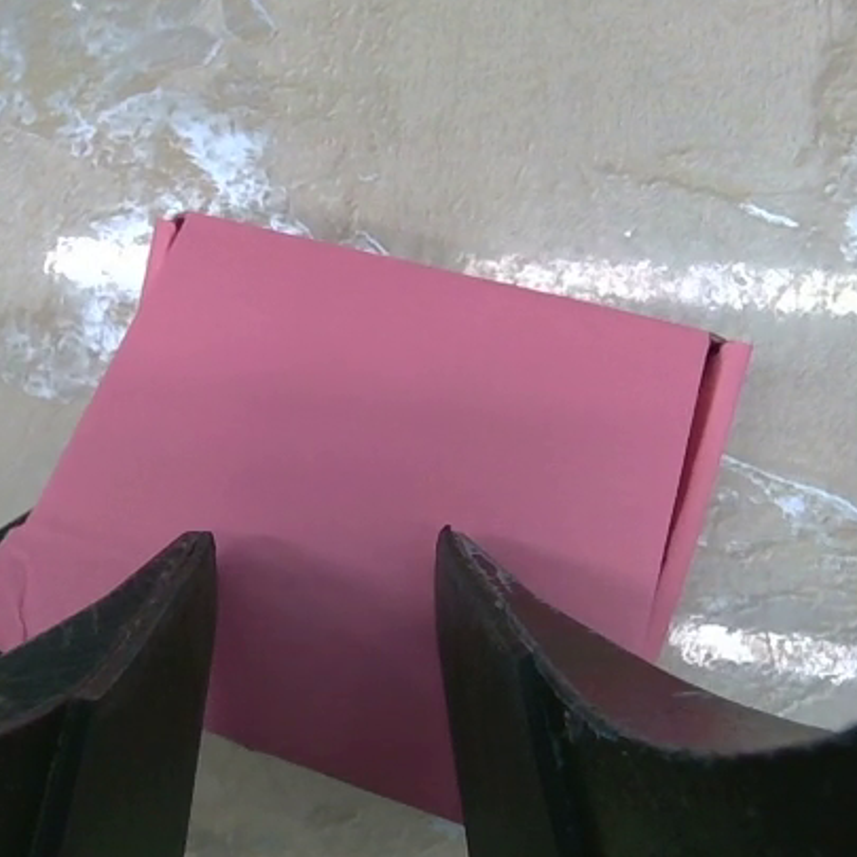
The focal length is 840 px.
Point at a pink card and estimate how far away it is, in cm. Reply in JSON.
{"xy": [310, 400], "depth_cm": 17.0}
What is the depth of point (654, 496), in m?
0.15
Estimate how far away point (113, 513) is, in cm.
16.6
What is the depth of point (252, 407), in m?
0.17
